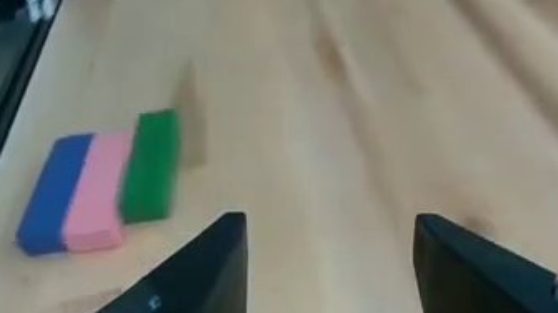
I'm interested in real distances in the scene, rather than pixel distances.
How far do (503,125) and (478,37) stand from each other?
0.089m

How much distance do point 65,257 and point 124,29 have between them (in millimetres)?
232

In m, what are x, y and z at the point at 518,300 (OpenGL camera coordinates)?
(0.031, -0.019, -0.070)

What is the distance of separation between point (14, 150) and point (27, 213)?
86 millimetres

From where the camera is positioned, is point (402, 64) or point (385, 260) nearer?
point (385, 260)

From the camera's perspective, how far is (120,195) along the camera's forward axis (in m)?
0.278

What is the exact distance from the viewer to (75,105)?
373 mm

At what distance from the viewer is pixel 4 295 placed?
26.2 centimetres

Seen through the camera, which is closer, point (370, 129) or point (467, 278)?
point (467, 278)

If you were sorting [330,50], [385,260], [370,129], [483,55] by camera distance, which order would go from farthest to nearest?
[330,50], [483,55], [370,129], [385,260]

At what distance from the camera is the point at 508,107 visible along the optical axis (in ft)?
0.960

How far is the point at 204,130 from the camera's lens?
32.7 cm

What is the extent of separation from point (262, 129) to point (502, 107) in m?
0.135

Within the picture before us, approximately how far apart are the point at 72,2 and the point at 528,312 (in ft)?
1.696

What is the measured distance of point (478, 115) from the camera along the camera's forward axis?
29.2 cm

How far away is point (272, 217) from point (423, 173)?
0.257 feet

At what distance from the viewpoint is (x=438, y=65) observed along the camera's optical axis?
1.089 ft

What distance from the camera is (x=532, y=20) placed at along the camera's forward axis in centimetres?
34.8

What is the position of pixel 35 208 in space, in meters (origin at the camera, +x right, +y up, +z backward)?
(-0.124, -0.027, -0.281)

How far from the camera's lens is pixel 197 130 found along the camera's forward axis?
12.90 inches

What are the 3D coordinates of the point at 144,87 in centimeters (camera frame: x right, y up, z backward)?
(-9.3, 4.8, -37.5)

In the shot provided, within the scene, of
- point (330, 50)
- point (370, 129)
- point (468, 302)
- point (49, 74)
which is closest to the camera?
point (468, 302)
